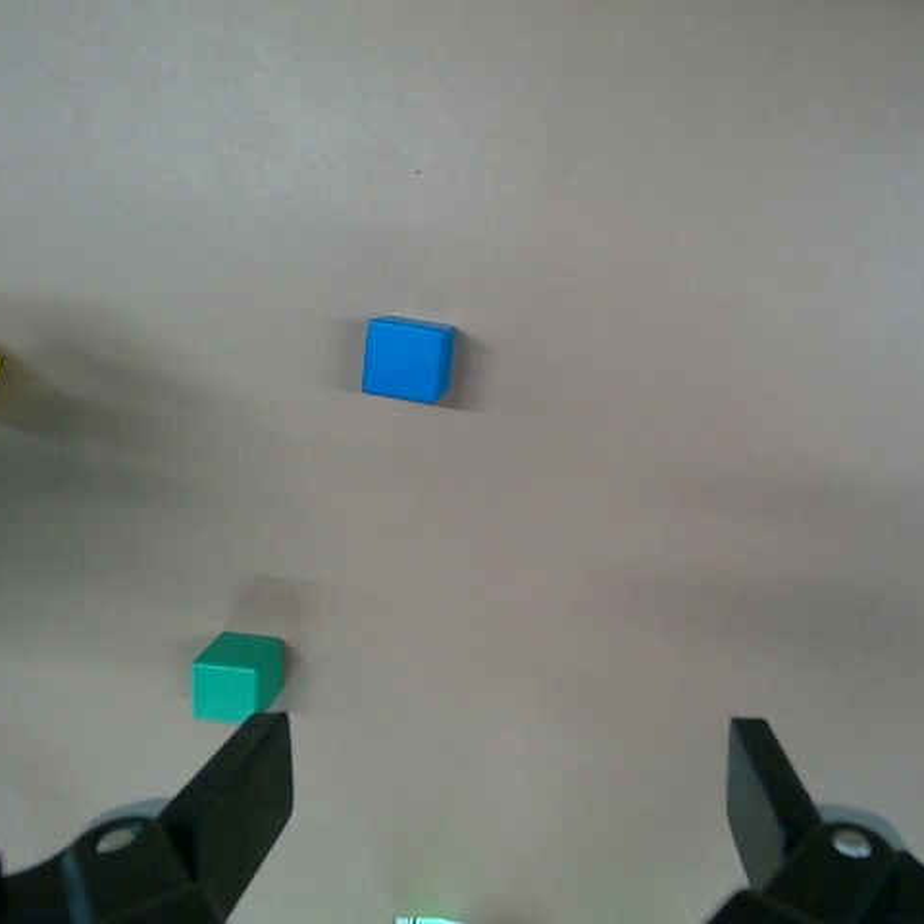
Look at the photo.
Q: Keeping the blue block @ (410, 351) visible while masking the green cube @ (239, 668), from which side of the image should a card slide in: right or left?
(A) right (B) left
A: (B)
Q: If the image were rotated by 180 degrees, would the green cube @ (239, 668) lie to the right or left of the blue block @ (410, 351)?
(A) left (B) right
A: (B)
